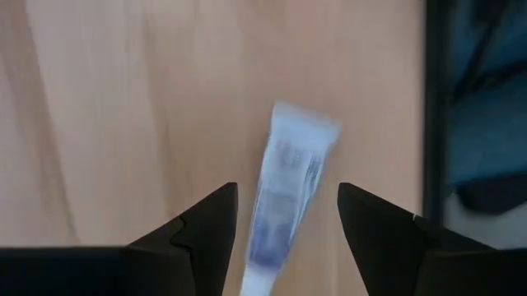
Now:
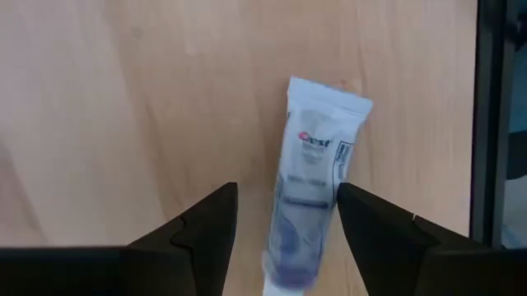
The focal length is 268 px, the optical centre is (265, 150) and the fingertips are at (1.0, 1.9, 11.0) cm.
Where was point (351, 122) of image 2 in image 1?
[321, 141]
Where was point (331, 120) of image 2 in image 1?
[306, 138]
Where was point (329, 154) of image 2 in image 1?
[303, 165]
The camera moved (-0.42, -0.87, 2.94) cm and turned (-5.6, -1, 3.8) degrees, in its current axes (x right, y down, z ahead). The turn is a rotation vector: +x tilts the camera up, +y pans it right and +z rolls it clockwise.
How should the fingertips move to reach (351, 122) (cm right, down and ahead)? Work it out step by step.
In image 1: (321, 141)
Lens distortion: small
Corrected for the turn = (321, 141) rotated by (5.6, 1, -3.8) degrees = (325, 111)
Parallax in x = 325 - 351 = -26 px
Pixels from centre = 325 - 265 = 60 px
Depth = (focal length * move right - pixels from centre * move ahead) / parallax = (268 * (-0.42) - 60 * 2.94) / (-26) = (-112.56 - 176.4) / (-26) = -288.96 / (-26) = 11.1 cm
Right of the camera = (x - centre x) * depth / focal length = (351 - 265) * 11.1 / 268 = 3.6 cm
Down from the camera = (y - centre y) * depth / focal length = (122 - 150) * 11.1 / 268 = -1.2 cm
Offset = (right, down, depth) - fingertips = (3.6, -1.2, 11.1) - (1.0, 1.9, 11.0) = (2.6, -3.1, 0.1) cm
Between the fingers? no
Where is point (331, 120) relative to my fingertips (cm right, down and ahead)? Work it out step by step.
In image 1: (306, 138)
Lens distortion: small
Corrected for the turn = (306, 138) rotated by (5.6, 1, -3.8) degrees = (309, 109)
Parallax in x = 309 - 331 = -22 px
Pixels from centre = 309 - 265 = 44 px
Depth = (focal length * move right - pixels from centre * move ahead) / parallax = (268 * (-0.42) - 44 * 2.94) / (-22) = (-112.56 - 129.36) / (-22) = -241.92 / (-22) = 11.0 cm
Right of the camera = (x - centre x) * depth / focal length = (331 - 265) * 11.0 / 268 = 2.7 cm
Down from the camera = (y - centre y) * depth / focal length = (120 - 150) * 11.0 / 268 = -1.2 cm
Offset = (right, down, depth) - fingertips = (2.7, -1.2, 11.0) - (1.0, 1.9, 11.0) = (1.7, -3.1, 0.0) cm
Between the fingers? no
